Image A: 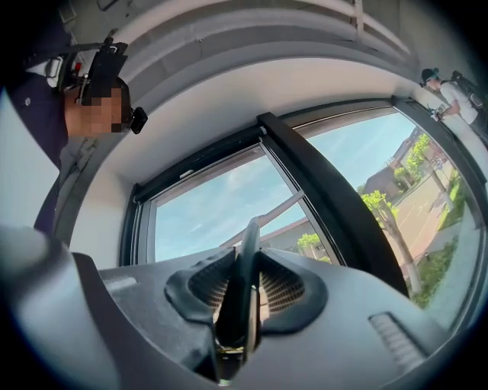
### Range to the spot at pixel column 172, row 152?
52.0 cm

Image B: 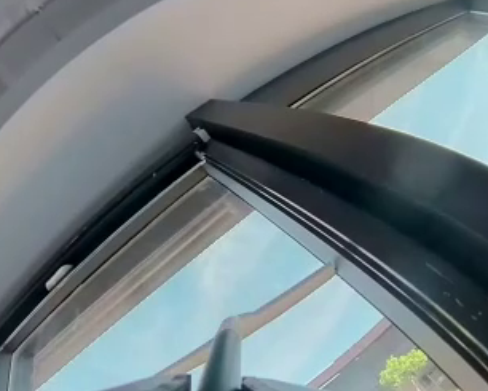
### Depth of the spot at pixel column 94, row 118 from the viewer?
45.2 cm

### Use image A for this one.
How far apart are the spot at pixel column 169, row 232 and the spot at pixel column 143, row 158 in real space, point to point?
41.7 cm

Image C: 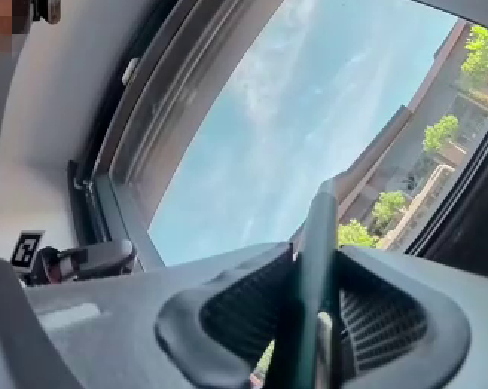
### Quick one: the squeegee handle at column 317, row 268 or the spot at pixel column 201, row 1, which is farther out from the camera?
The spot at pixel column 201, row 1

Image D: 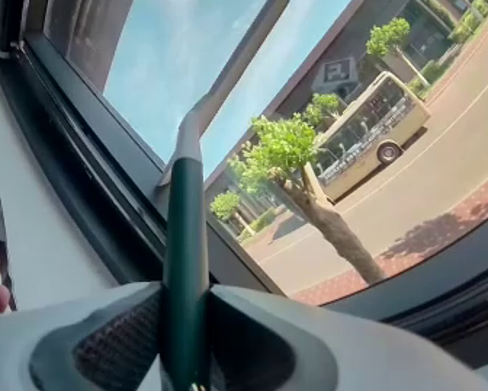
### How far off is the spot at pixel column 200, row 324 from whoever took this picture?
9.1 cm

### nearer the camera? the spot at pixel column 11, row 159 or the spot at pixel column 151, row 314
The spot at pixel column 151, row 314

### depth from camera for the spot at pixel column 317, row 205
370.9 cm

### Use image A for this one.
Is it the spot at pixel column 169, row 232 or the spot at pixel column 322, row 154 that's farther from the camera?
The spot at pixel column 169, row 232

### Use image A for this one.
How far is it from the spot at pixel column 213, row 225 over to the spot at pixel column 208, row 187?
19.9 cm

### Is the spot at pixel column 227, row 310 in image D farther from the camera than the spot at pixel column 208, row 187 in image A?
No

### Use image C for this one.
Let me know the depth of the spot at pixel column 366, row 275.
7.8 cm

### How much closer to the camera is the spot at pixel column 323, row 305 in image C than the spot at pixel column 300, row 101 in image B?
50.0 cm

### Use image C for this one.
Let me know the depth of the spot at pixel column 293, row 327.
8.5 cm

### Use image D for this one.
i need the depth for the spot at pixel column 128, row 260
25.0 cm

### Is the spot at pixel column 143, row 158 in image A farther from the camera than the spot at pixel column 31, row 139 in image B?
Yes

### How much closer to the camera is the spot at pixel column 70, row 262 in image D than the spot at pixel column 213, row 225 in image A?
24.9 cm

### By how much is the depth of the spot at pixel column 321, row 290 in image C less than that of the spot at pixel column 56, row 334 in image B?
31.8 cm

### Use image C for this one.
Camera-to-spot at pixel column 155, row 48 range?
49.7 cm

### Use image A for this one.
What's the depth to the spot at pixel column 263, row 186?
48.1 cm

